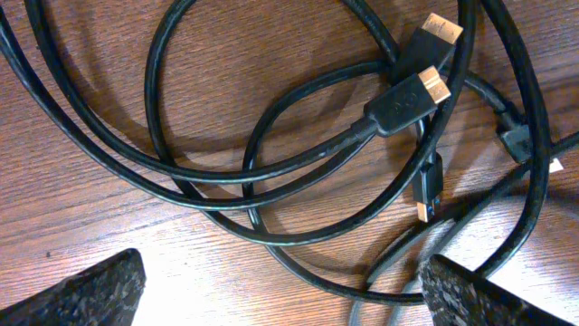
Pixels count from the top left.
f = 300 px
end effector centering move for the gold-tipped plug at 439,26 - 5 centimeters right, then 7 centimeters up
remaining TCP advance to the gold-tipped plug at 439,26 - 4 centimeters
